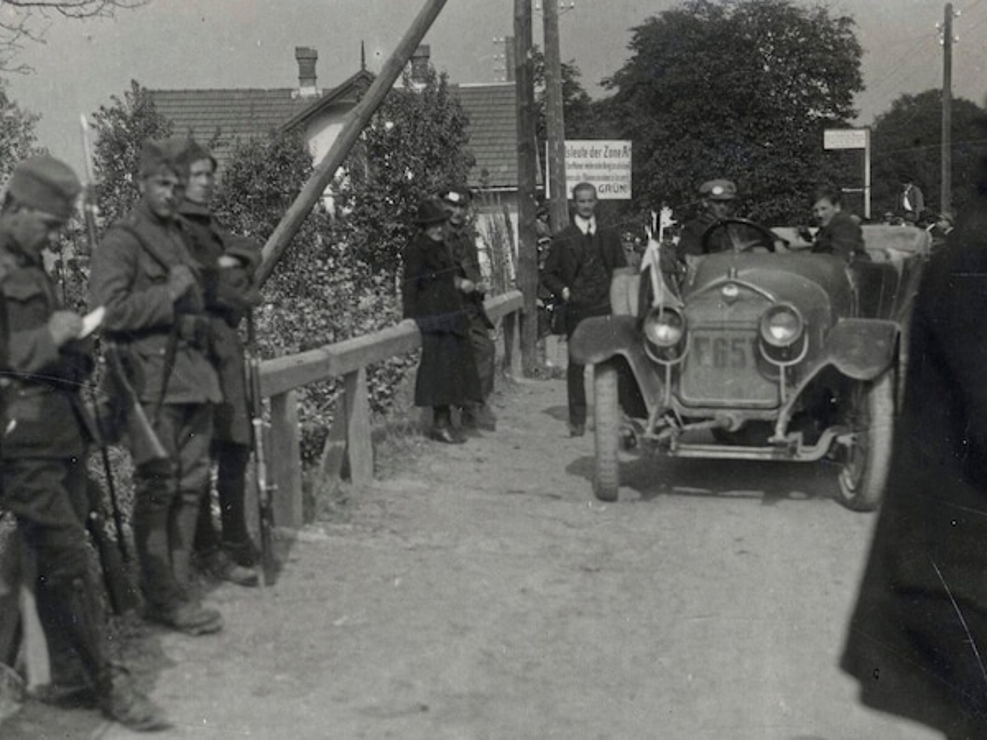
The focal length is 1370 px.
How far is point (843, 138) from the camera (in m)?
9.328
